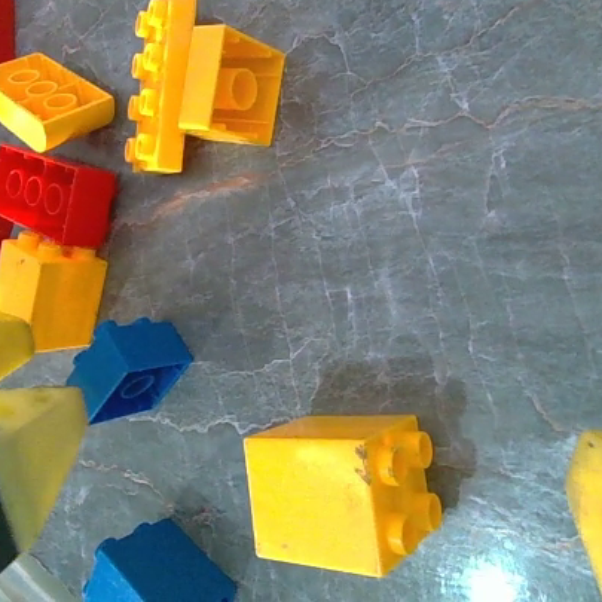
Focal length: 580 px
Tool tip moves 0.59 inches along its heading. Still short of the yellow lego at column 339, row 498 afterwards?
[A] No
[B] Yes
=> B
Which way, up or down in its own camera frame, should the end effector shift to point directly at the yellow lego at column 339, row 498?
[A] down
[B] up
=> A
In this image, how far are the gripper's fingertips from the smooth blue brick at column 131, row 363?
[A] 4.4 inches
[B] 3.1 inches
[C] 6.4 inches
[D] 9.3 inches
=> A
Could you work out how far sideways the hand must move to line up with the yellow brick at column 49, row 286?
[A] left 3.5 inches
[B] right 3.5 inches
=> A
